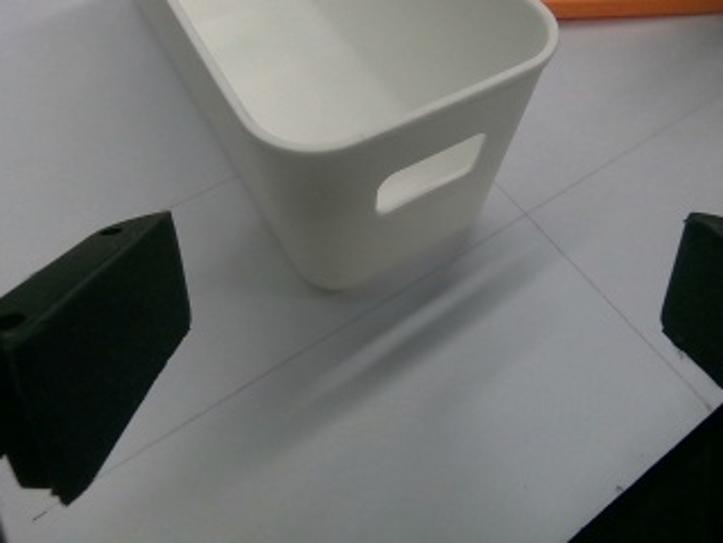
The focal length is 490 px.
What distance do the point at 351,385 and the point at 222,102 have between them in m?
0.11

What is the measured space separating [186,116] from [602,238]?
21.1 cm

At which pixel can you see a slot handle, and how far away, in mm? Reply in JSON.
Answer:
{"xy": [428, 188], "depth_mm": 162}

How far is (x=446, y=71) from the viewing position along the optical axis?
0.666 ft

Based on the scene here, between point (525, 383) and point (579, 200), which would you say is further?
point (579, 200)

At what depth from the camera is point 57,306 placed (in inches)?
2.49

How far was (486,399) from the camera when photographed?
0.597 feet

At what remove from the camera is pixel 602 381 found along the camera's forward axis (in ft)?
0.60

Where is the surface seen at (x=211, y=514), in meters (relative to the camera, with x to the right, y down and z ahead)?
(-0.050, 0.081, 0.167)

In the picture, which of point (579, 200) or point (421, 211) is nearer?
point (421, 211)

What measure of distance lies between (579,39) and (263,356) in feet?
0.82

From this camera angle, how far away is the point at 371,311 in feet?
0.66

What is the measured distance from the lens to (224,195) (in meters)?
0.23

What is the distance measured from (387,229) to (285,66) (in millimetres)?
146

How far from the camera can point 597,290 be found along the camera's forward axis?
20.3cm

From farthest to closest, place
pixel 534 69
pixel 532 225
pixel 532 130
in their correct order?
pixel 532 130, pixel 532 225, pixel 534 69

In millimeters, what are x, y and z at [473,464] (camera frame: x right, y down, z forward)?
(40, 68, 171)

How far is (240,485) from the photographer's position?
0.17 m
